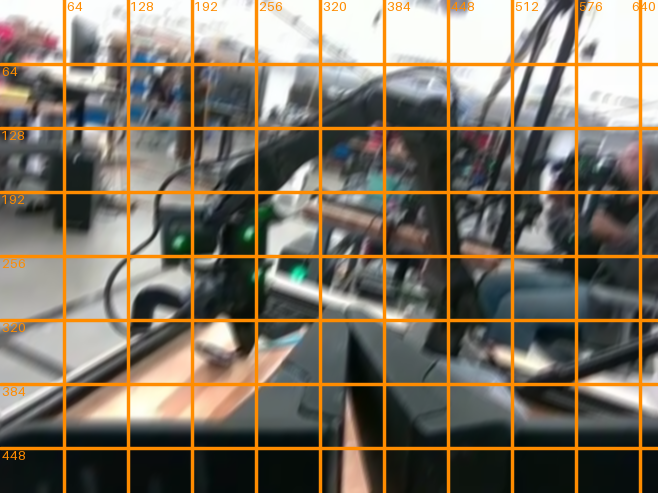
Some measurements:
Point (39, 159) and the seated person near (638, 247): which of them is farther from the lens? point (39, 159)
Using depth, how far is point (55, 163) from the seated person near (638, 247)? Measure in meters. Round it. 3.6
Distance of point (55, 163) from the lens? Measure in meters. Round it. 3.3
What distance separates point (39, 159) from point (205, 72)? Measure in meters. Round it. 2.2
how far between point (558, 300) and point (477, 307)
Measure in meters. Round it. 1.1
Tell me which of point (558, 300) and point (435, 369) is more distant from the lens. point (558, 300)
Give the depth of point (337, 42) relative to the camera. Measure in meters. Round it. 5.2
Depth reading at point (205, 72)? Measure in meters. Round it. 5.2
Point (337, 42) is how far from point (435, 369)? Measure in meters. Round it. 5.6
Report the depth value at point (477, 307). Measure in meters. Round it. 0.7
